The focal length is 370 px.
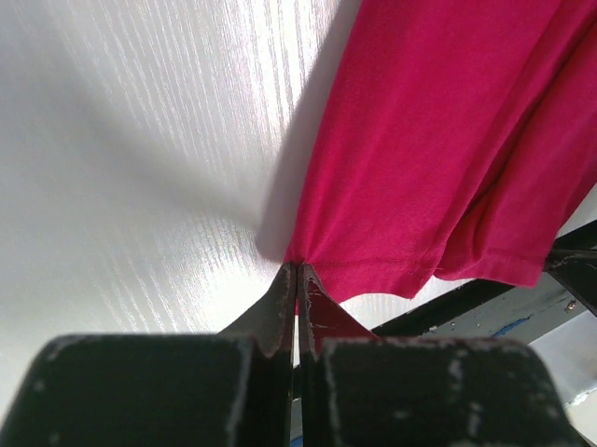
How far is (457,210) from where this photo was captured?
0.582 ft

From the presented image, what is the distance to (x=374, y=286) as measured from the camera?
0.188m

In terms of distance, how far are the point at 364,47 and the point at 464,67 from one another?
49 millimetres

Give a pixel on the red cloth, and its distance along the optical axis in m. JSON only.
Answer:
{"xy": [438, 140], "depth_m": 0.153}

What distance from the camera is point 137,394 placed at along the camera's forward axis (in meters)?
0.025

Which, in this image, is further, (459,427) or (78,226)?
(78,226)

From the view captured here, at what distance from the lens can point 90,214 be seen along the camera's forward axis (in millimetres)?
112

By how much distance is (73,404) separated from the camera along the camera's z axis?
2.5 centimetres

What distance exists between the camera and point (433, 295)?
238mm

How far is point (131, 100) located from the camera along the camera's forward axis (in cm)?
9.9

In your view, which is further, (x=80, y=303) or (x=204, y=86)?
(x=80, y=303)

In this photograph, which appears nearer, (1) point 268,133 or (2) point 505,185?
(1) point 268,133

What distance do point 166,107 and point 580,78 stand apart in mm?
179

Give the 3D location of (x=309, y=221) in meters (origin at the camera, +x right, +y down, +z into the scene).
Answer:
(0.004, 0.001, 0.145)

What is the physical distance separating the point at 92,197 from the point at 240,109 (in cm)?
5.5

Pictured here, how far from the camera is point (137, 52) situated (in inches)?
3.69

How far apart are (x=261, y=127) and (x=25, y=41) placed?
66 mm

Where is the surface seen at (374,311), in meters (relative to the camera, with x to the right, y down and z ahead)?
(0.048, 0.060, 0.219)
